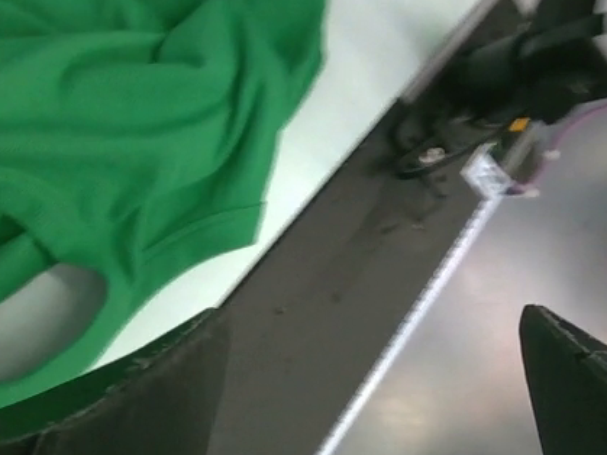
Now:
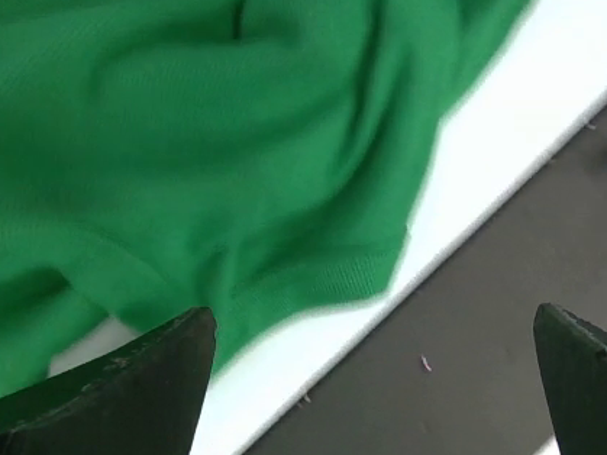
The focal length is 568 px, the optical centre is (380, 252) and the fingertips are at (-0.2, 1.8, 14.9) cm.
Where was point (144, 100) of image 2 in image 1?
[98, 92]
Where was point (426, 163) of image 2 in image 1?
[271, 158]
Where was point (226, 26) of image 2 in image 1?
[147, 58]
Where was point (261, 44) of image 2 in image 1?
[177, 64]
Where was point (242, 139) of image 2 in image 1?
[162, 123]
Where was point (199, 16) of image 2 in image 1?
[132, 48]
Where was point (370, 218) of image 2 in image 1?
[243, 186]
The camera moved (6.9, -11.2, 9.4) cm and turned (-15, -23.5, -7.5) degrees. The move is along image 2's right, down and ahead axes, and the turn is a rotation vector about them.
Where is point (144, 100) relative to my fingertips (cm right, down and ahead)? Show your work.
In image 1: (98, 92)
Lens distortion: small
With the camera's turn undone = (98, 92) rotated by (15, 23.5, 7.5) degrees = (368, -81)
Parallax in x = 368 - 144 = 224 px
Pixels from centre = 368 - 380 = -12 px
Depth = (focal length * move right - pixels from centre * move ahead) / parallax = (568 * 6.9 - (-12) * 9.4) / 224 = (3919.2 - (-112.8)) / 224 = 4032 / 224 = 18.0 cm
Right of the camera = (x - centre x) * depth / focal length = (144 - 380) * 18.0 / 568 = -7.5 cm
Down from the camera = (y - centre y) * depth / focal length = (100 - 252) * 18.0 / 568 = -4.8 cm
From the fingertips = (right, down, depth) - fingertips = (-7.5, -4.8, 18.0) - (-0.2, 1.8, 14.9) = (-7.3, -6.6, 3.1) cm
Would the fingertips close on that exact spot? no
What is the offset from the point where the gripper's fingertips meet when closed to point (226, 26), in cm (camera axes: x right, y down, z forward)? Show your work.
In image 1: (147, 58)
Lens distortion: small
With the camera's turn undone = (147, 58) rotated by (15, 23.5, 7.5) degrees = (417, -124)
Parallax in x = 417 - 226 = 191 px
Pixels from centre = 417 - 380 = 37 px
Depth = (focal length * move right - pixels from centre * move ahead) / parallax = (568 * 6.9 - 37 * 9.4) / 191 = (3919.2 - 347.8) / 191 = 3571.4 / 191 = 18.7 cm
Right of the camera = (x - centre x) * depth / focal length = (226 - 380) * 18.7 / 568 = -5.1 cm
Down from the camera = (y - centre y) * depth / focal length = (26 - 252) * 18.7 / 568 = -7.4 cm
From the fingertips = (right, down, depth) - fingertips = (-5.1, -7.4, 18.7) - (-0.2, 1.8, 14.9) = (-4.9, -9.2, 3.8) cm
Would the fingertips close on that exact spot? no
